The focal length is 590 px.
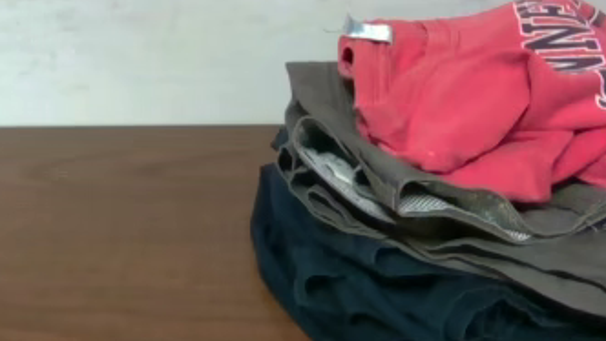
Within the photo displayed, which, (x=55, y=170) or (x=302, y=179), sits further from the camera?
(x=55, y=170)

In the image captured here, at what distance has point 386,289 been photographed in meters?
0.319

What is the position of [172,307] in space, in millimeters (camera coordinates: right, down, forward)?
(-84, 88, 370)

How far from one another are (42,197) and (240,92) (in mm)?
225

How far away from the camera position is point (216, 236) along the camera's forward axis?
1.447ft

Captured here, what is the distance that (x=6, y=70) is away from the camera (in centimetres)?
60.1

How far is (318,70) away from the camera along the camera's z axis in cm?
49.3

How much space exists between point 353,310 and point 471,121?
0.387ft

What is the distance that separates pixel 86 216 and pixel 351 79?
235 mm

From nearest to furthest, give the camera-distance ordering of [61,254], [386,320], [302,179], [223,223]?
[386,320] → [302,179] → [61,254] → [223,223]

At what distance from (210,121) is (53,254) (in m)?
0.252

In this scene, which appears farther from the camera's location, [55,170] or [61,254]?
[55,170]

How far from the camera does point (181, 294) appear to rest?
38.2 cm

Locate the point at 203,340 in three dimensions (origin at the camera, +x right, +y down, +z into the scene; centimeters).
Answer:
(-5.9, 10.1, 34.4)

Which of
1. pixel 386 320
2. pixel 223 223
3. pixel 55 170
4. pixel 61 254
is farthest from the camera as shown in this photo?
pixel 55 170

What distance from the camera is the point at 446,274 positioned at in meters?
0.307

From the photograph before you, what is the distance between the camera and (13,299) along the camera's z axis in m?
0.372

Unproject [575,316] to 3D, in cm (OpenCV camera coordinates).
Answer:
(13.3, 7.2, 30.1)

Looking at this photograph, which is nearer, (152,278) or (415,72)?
(415,72)

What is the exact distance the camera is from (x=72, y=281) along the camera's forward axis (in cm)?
39.1

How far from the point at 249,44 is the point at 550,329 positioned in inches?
15.37

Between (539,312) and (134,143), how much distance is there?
0.415 metres

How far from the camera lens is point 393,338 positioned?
0.984 feet
